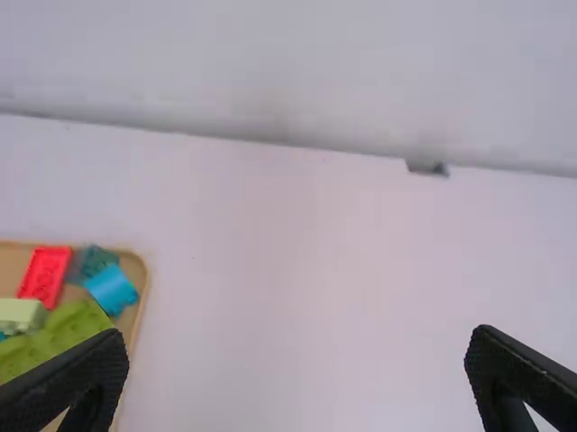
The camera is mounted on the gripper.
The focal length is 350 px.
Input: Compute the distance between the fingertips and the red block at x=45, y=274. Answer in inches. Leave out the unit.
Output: 12.9
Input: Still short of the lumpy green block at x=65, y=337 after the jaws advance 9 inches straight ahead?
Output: No.
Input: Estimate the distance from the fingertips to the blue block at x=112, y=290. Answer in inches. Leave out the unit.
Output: 10.9
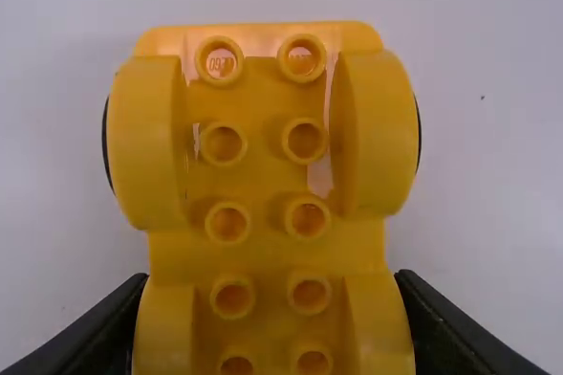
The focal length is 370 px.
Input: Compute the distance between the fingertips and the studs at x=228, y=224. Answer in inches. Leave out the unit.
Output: 1.2
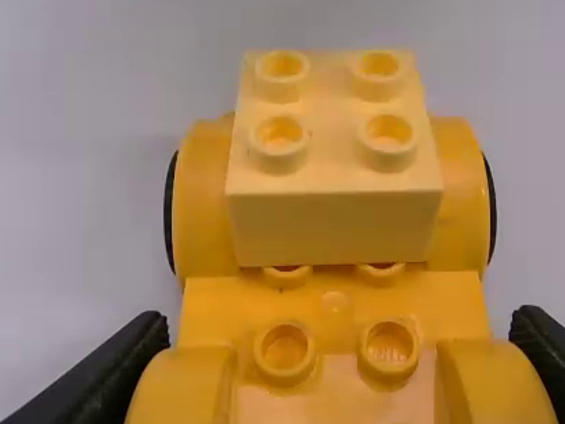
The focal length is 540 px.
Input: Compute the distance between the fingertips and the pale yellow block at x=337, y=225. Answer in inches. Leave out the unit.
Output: 0.9
